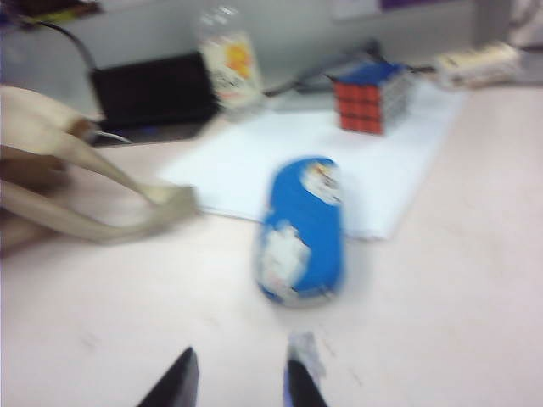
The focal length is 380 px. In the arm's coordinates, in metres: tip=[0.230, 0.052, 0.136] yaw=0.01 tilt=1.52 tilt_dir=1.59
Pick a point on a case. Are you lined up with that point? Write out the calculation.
Case: at (301, 229)
Where the gripper would land if lowered vertically: below the image
Error right in the image ≈ 0.003 m
Error up in the image ≈ 0.156 m
Image right, in the arm's axes = (cos(yaw), sin(yaw)) = (cos(0.01), sin(0.01)) = (1.000, 0.010)
Image up, in the arm's axes = (-sin(yaw), cos(yaw)) = (-0.010, 1.000)
Move = error right × image right + error up × image up = 0.003 × (1.000, 0.010) + 0.156 × (-0.010, 1.000) = (0.001, 0.156) m
Target = tip + move = (0.230, 0.052) + (0.001, 0.156) = (0.231, 0.208) m
Distance to move = √(0.001² + 0.156²) = 0.156 m
Lined up (within 0.02 m)? 0.156 ≥ 0.02, so no
